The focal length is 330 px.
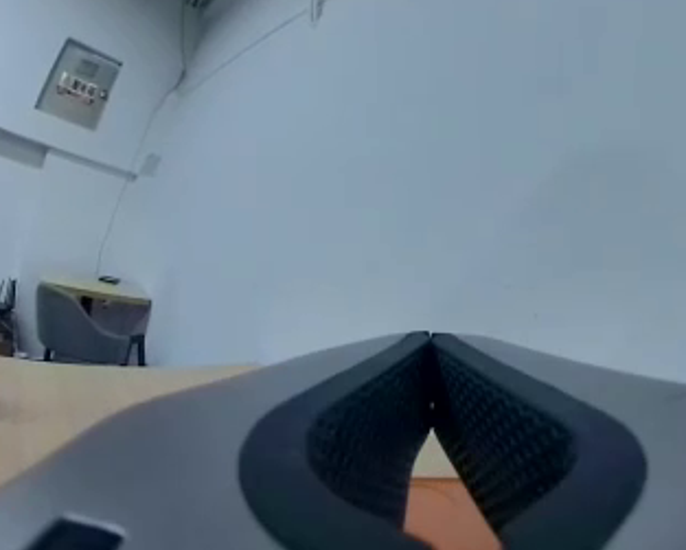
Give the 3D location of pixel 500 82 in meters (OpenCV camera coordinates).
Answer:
(0.337, -0.413, 0.579)

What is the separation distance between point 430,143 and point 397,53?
0.345 m

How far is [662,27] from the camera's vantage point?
31.5 centimetres

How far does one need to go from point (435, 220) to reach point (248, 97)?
47.69 inches

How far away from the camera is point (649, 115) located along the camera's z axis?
0.369 meters

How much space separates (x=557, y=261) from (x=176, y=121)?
8.574 feet

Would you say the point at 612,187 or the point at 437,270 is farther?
the point at 437,270

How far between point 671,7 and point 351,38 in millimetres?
969

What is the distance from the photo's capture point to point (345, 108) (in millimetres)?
934

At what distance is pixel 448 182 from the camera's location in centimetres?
67.2

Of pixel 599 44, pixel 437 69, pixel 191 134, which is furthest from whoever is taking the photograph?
pixel 191 134

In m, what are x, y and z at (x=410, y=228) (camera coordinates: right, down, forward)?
(0.151, -0.100, 0.737)

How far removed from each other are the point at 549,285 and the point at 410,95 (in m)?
0.584

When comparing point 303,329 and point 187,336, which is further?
point 187,336

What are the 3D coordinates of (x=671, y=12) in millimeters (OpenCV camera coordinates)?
(624, -472, 293)

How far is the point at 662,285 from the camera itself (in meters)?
0.383

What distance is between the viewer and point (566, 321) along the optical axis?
0.498m

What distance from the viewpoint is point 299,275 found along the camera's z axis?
1011 millimetres

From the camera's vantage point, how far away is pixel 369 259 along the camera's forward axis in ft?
2.694

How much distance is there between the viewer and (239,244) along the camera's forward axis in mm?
1278

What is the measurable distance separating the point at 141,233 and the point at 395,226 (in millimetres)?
2247

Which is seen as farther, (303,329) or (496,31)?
(303,329)

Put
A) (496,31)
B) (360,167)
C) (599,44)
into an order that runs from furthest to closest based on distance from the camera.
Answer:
(360,167)
(496,31)
(599,44)
